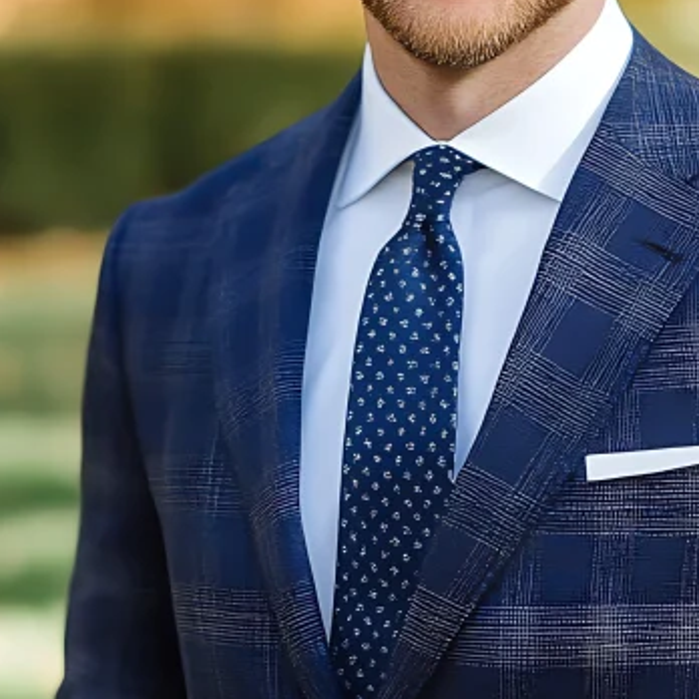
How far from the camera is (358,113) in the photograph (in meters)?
2.39

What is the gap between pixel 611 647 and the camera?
6.67 ft

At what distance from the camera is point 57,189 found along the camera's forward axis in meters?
14.3

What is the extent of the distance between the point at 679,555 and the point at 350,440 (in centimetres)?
33

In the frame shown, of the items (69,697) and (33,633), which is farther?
(33,633)

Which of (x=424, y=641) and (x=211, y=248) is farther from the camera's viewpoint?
(x=211, y=248)

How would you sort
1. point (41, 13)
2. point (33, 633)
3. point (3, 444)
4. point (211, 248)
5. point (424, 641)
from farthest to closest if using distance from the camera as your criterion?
point (41, 13) > point (3, 444) > point (33, 633) > point (211, 248) > point (424, 641)

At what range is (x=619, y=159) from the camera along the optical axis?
7.15 ft

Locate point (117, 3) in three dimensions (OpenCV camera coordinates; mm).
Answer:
(-2530, -3782, 24551)

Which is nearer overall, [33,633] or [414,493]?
[414,493]

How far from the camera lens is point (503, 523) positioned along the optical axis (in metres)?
2.03

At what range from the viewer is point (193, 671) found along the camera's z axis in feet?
7.45

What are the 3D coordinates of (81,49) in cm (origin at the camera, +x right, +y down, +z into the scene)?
(-174, -195, 1466)

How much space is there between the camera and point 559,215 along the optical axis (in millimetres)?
2163

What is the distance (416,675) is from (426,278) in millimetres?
396

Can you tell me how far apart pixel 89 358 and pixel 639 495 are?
28.8 inches

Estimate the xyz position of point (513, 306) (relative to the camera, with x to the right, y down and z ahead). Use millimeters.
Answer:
(160, -42, 2190)

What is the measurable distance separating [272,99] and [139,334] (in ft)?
40.0

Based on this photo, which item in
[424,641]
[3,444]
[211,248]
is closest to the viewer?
[424,641]

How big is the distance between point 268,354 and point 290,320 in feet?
0.14

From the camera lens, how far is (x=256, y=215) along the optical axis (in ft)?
7.77

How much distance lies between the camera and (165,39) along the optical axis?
1499cm

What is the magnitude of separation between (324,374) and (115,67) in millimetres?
12346
